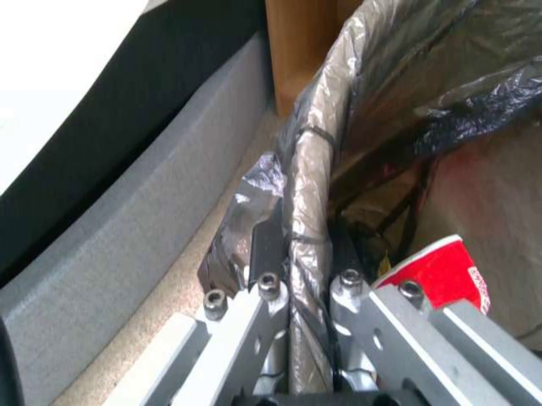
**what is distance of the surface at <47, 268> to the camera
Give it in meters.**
0.414 m

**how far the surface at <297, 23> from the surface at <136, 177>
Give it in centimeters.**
45.1 cm

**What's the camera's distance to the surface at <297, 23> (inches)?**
26.1 in

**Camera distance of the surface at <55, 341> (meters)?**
0.463 m

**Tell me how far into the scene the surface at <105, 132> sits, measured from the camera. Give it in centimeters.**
40.7 cm

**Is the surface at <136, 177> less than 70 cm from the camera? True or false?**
true

